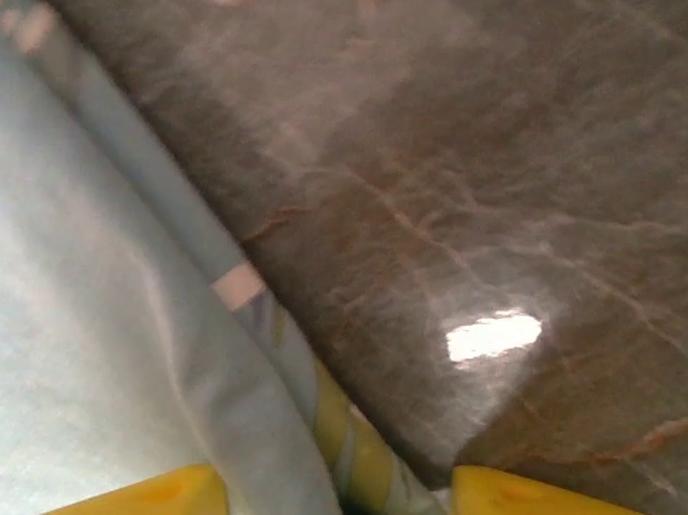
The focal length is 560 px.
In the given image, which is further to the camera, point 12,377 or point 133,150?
point 12,377

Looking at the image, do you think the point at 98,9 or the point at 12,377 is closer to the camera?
the point at 98,9

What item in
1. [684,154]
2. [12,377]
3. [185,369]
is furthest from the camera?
[12,377]

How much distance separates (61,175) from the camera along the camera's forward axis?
0.071 metres

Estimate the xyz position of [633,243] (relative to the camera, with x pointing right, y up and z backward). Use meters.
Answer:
(0.031, 0.001, -0.060)

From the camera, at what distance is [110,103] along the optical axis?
0.071 m

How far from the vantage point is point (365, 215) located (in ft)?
0.231

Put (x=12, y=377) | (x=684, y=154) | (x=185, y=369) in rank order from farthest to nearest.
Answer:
(x=12, y=377) → (x=185, y=369) → (x=684, y=154)

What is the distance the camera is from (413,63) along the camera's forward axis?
5.9cm

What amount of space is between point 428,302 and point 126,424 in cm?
6.0

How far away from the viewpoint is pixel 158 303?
75 millimetres

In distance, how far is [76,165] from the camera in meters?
0.070

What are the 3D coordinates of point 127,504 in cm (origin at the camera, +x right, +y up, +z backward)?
(-2.9, -3.3, -7.3)

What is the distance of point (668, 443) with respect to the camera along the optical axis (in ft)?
0.235

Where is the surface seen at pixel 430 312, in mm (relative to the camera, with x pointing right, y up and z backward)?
(12, -7, -74)

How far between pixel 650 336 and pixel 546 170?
0.024 m

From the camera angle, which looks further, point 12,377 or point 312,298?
point 12,377

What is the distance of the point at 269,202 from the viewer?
0.074m

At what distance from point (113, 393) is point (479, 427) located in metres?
0.061

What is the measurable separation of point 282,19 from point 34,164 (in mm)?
37

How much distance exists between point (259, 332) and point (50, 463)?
7.2 centimetres

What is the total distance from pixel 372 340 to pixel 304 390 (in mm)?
12

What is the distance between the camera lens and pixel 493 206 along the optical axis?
6.4 cm
